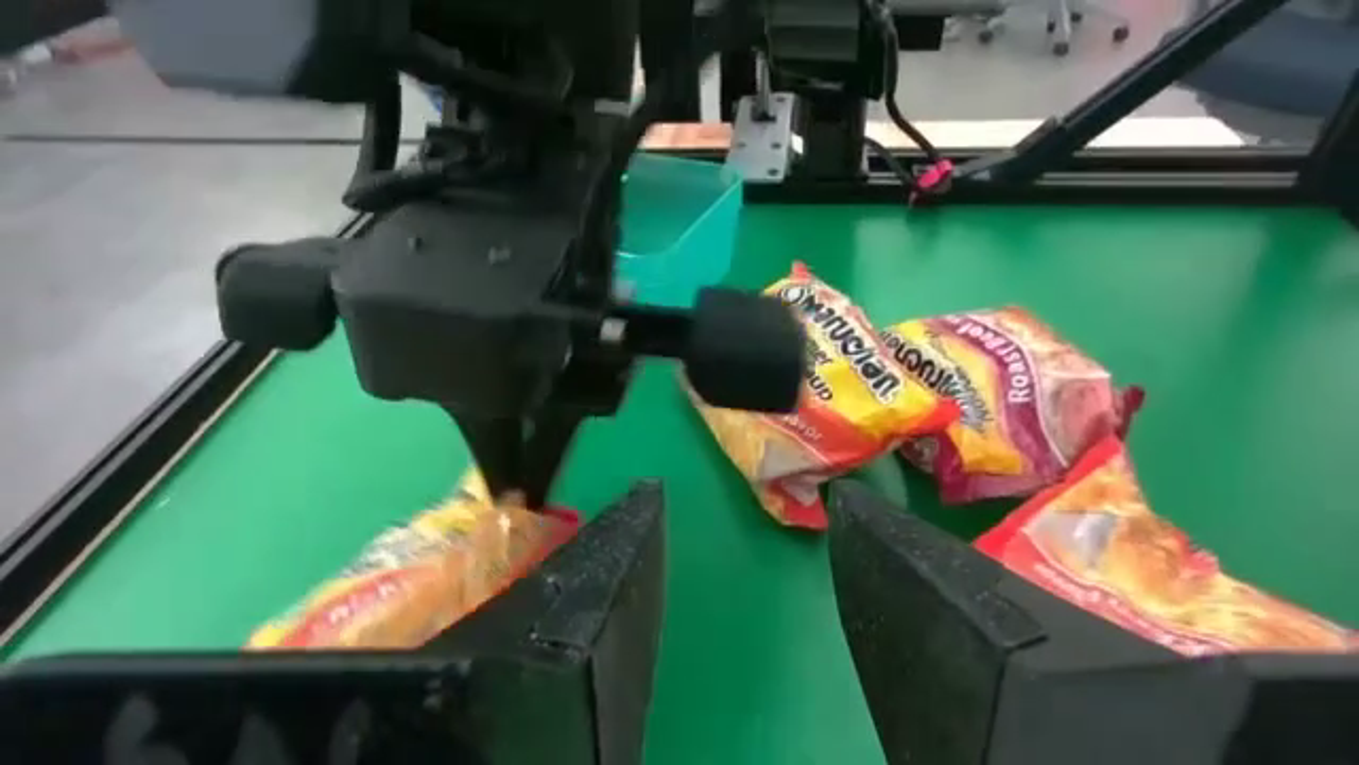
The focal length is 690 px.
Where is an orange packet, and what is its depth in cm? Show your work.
Position in the image: (865, 406)
Edges: (741, 472), (876, 337)
Size in pixels = √((876 - 741)² + (472 - 337)²) = 191 px
Actual size ≈ 8.6 cm
Depth = focal length × actual size / size in pixels = 690 × 8.6 / 191 = 31.1 cm
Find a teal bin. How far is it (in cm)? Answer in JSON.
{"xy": [682, 192], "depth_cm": 49.5}
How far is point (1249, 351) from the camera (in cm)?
38.2
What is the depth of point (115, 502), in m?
0.351
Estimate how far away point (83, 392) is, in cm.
180.8
